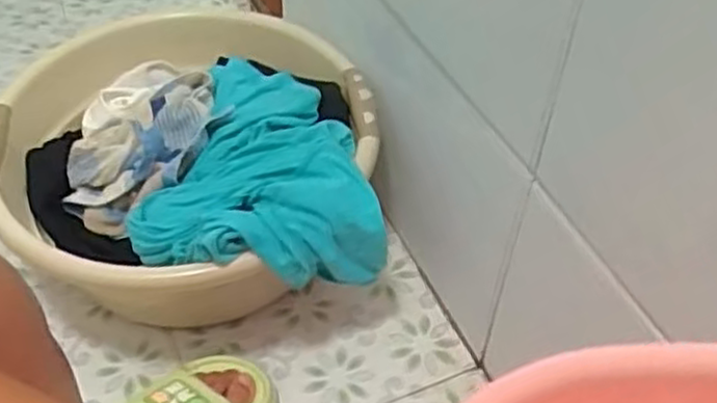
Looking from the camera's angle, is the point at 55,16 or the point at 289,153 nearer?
the point at 289,153

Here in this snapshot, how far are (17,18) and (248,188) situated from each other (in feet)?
2.479

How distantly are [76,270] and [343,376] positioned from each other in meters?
0.300

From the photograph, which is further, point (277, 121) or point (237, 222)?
point (277, 121)

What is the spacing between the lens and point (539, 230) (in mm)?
688

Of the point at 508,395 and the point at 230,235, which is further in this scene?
the point at 230,235

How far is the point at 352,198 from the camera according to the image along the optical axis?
0.730 meters

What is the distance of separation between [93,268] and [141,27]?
0.364 metres

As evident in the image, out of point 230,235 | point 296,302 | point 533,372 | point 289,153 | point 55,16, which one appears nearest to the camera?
point 533,372

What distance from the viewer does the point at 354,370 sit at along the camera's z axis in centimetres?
83.4

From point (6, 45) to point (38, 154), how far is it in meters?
0.431

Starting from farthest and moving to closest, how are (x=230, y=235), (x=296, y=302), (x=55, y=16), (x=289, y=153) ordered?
1. (x=55, y=16)
2. (x=296, y=302)
3. (x=289, y=153)
4. (x=230, y=235)

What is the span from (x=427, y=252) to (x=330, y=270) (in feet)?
0.947

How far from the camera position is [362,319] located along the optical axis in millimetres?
865

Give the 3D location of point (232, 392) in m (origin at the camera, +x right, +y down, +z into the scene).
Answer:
(-0.127, 0.192, 0.772)

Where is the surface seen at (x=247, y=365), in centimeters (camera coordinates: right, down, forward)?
(-11.6, 17.2, 80.5)

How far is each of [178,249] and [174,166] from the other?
0.097 metres

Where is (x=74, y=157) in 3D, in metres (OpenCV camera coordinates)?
(-0.320, -0.050, 0.863)

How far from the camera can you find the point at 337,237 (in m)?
0.721

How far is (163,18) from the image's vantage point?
956mm

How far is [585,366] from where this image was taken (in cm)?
25.1

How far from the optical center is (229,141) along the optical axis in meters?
0.787

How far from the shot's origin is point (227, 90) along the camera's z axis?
87.5 centimetres
